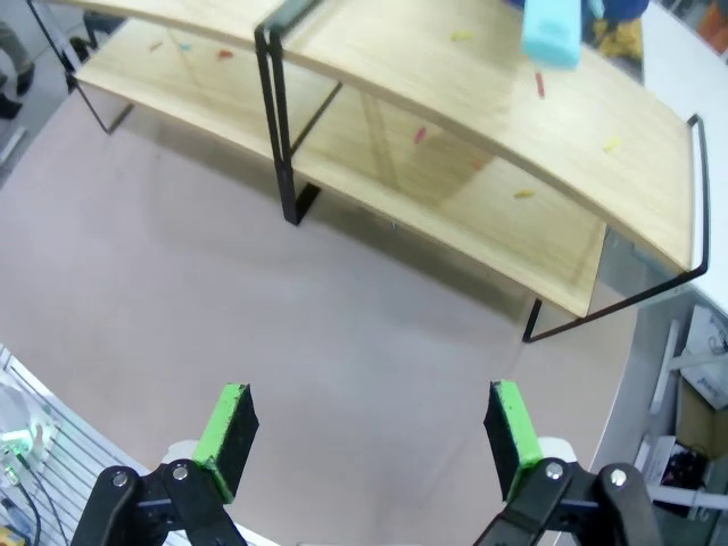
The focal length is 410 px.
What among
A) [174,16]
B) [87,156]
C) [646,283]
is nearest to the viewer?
[174,16]

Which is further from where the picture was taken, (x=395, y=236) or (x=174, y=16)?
(x=395, y=236)

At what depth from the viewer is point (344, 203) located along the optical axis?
0.63m

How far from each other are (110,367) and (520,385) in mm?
619

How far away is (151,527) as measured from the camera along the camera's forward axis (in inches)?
3.46

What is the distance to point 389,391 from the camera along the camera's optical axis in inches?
22.06

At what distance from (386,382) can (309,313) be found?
0.14 m

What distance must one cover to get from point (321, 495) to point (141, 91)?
2.018 feet

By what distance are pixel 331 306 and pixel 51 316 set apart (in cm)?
46.6

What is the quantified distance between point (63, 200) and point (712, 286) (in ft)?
4.36

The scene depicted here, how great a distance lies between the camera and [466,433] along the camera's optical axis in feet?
1.81

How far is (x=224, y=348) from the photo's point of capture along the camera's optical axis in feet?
1.82

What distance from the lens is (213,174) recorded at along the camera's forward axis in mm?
620

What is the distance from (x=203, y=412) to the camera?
20.80 inches

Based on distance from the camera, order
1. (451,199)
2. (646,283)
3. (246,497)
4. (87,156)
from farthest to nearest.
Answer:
(646,283) → (87,156) → (246,497) → (451,199)

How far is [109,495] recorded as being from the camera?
0.264ft

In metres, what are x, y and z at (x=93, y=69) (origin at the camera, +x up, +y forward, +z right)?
(0.326, 0.478, -0.417)

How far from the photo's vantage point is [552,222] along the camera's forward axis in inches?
18.65

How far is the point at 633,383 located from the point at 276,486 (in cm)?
146.9

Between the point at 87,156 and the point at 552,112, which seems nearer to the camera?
the point at 552,112

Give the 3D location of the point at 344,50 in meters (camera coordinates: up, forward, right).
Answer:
(0.182, 0.290, -0.016)

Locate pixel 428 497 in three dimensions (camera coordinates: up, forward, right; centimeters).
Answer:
(-30.7, 52.4, 9.1)

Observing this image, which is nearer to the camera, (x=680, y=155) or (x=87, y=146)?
(x=680, y=155)
